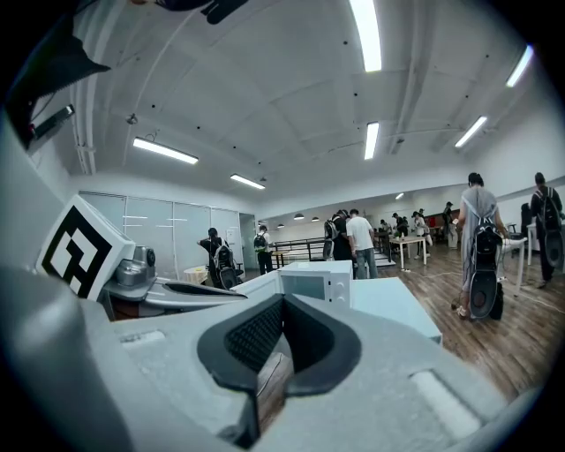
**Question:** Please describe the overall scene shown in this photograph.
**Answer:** The photograph shows a wide-angle view of a large indoor room with a pale ceiling, bright linear lights and a wood-look floor. Several people are standing around the room, some of them wearing equipment on their backs, and there are tables towards the right. A pale gripper with dark jaws occupies the foreground.

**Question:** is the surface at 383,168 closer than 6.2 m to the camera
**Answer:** Yes

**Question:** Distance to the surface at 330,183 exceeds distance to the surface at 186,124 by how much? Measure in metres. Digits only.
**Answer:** 2.21

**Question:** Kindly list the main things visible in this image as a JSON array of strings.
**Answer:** ["people", "tables", "ceiling lights", "gripper with dark jaws", "black-and-white square marker", "glass-like wall panels", "wood-look floor"]

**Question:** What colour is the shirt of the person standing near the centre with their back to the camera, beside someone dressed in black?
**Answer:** The shirt is white.

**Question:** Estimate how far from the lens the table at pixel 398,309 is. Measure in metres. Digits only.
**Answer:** 0.51

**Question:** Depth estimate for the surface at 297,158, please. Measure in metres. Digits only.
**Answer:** 3.89

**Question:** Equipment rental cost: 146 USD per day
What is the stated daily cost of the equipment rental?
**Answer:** 146 USD per day

